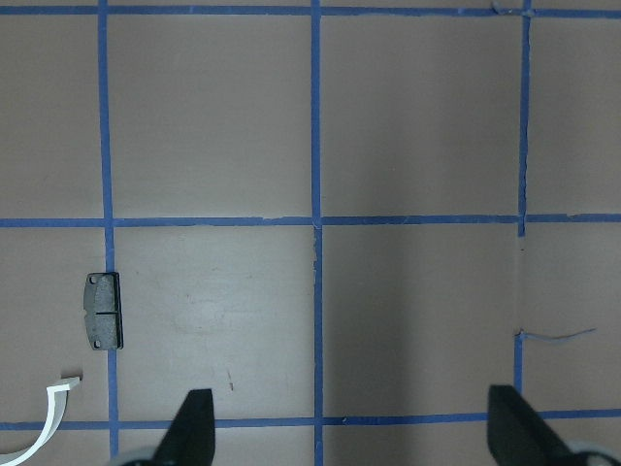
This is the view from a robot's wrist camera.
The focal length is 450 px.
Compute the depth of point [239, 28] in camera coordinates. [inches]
Approx. 20.1in
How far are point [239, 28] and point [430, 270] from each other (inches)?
Approx. 14.0in
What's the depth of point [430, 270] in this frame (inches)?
Approx. 21.0in
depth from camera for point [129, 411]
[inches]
Approx. 20.9in
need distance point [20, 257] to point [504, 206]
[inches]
Approx. 22.3in
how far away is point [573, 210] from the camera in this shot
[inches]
Approx. 21.0in
